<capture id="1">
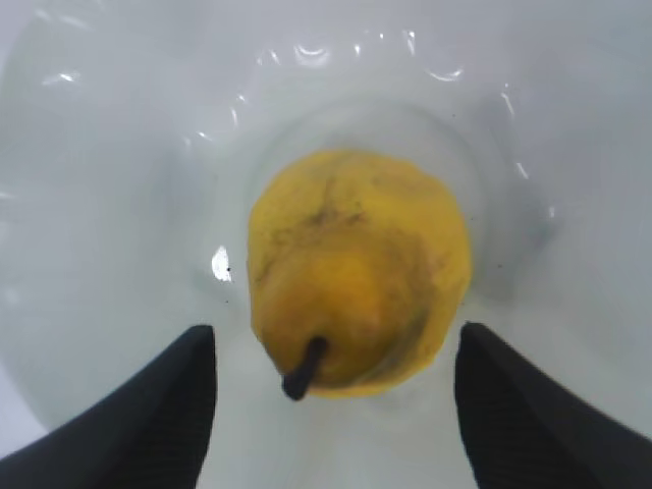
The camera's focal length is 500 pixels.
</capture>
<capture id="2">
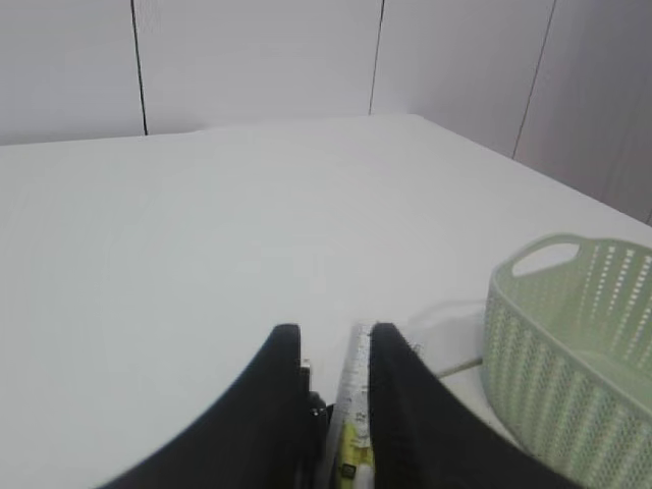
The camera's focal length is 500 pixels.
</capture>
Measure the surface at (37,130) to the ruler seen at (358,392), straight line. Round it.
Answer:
71 centimeters
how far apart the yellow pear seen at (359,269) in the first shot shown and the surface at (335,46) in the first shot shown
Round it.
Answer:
11 centimeters
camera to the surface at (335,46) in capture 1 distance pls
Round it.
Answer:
19 centimeters
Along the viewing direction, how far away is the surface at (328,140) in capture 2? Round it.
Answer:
80 centimeters
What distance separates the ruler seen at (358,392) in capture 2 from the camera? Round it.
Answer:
19 centimeters
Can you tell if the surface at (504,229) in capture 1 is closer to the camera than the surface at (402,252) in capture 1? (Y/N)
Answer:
N
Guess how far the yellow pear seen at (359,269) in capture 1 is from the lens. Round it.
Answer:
11 centimeters
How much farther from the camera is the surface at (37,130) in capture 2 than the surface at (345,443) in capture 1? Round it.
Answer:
54 centimeters
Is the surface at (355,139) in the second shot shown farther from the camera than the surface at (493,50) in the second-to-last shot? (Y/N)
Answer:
Y
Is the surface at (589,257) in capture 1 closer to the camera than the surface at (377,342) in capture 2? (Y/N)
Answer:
N
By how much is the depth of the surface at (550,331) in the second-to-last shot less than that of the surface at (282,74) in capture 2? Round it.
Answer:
65 centimeters
